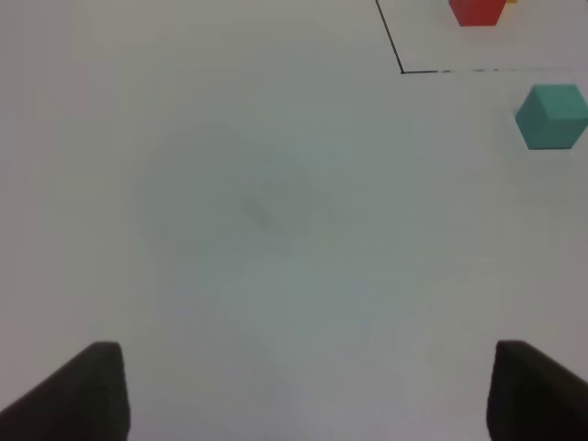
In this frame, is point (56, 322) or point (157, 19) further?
point (157, 19)

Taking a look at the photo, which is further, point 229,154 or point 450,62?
point 450,62

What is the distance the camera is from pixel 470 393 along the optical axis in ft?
1.127

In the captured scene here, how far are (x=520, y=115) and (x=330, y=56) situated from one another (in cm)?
17.6

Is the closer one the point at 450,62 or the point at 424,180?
the point at 424,180

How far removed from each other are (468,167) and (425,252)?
3.67 inches

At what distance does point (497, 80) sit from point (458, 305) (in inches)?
9.53

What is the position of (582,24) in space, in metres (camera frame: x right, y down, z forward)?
(0.295, -0.197, 0.575)

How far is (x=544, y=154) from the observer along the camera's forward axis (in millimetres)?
464

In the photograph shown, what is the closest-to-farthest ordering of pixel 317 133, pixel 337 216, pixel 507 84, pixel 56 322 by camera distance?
pixel 56 322
pixel 337 216
pixel 317 133
pixel 507 84

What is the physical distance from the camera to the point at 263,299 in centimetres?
37.3

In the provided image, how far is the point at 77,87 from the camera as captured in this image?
479mm

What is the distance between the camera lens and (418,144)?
46.3 centimetres

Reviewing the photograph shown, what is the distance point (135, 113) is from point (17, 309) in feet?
0.608

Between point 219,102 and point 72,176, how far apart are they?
13.5 cm

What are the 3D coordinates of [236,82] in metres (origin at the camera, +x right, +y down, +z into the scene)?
(-0.050, -0.119, 0.494)

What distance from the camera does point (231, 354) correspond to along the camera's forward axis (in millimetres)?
349

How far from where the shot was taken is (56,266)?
378mm

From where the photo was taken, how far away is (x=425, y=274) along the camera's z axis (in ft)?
1.286

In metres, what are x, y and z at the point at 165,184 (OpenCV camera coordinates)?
(-0.096, -0.025, 0.425)

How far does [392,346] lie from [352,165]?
152 mm

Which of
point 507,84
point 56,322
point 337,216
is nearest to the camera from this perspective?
point 56,322

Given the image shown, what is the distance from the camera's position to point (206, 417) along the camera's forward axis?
12.81 inches
